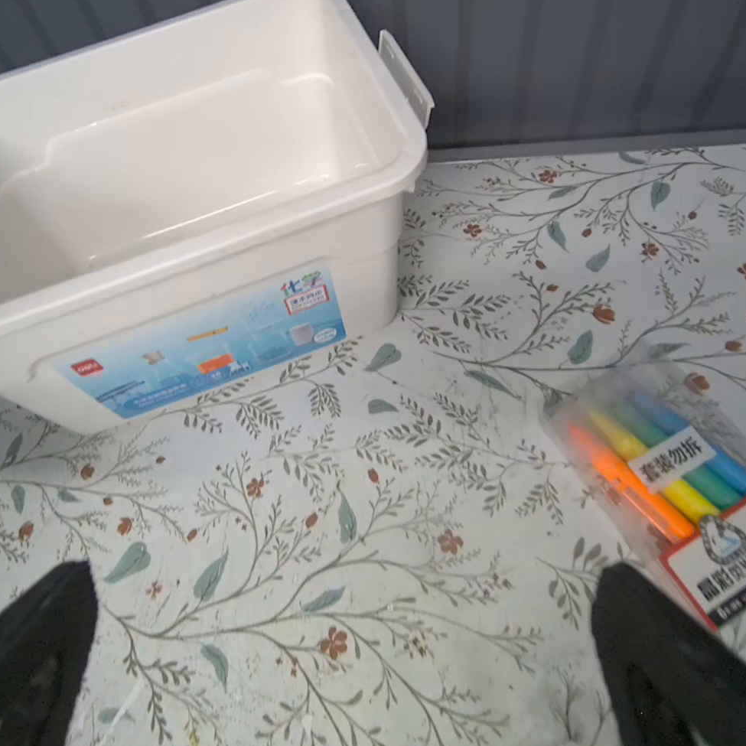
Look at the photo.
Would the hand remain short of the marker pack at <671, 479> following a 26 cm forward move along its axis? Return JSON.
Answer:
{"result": false}
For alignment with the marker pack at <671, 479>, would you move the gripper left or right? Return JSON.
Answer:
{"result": "right"}
